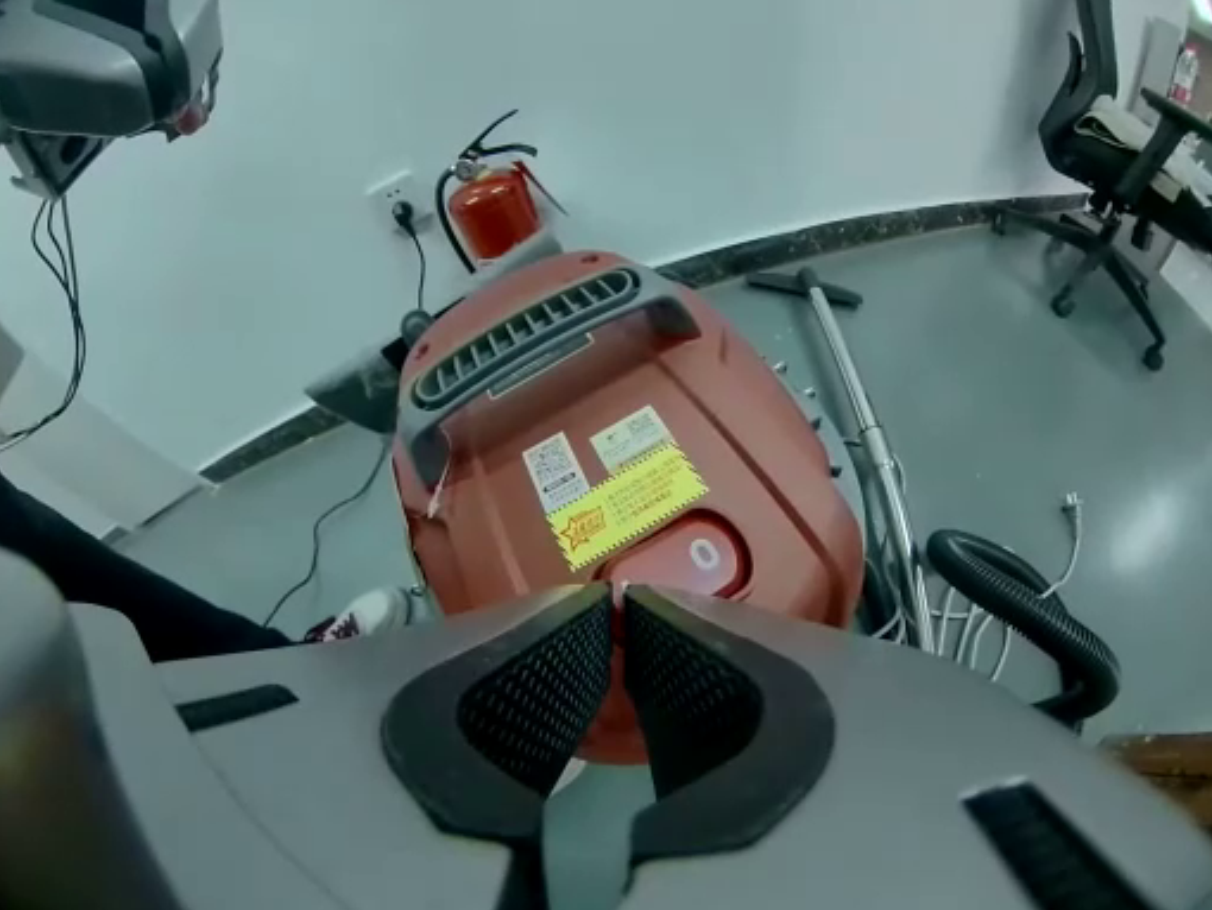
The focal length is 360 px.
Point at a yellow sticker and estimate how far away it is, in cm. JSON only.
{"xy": [654, 485], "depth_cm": 13.9}
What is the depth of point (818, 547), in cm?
11.8
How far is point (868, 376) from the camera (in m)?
0.610
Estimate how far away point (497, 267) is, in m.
0.296
